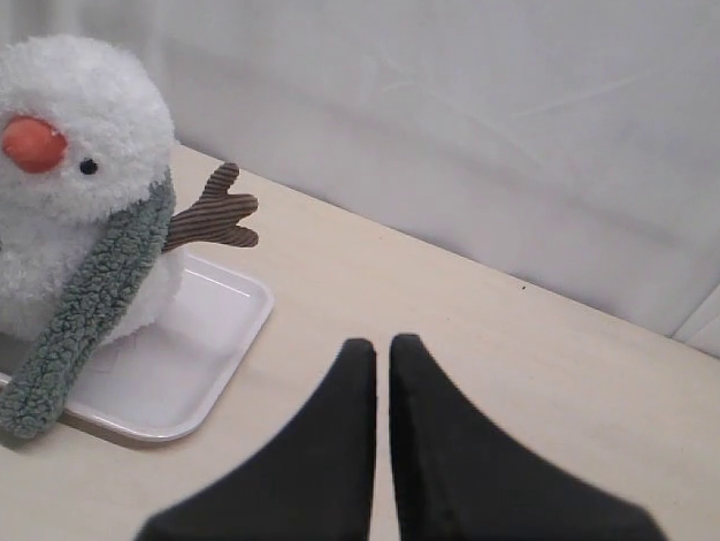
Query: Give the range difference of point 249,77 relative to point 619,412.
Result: 5.1 inches.
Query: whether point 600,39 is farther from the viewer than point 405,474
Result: Yep.
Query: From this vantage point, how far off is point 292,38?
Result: 25.4 inches.
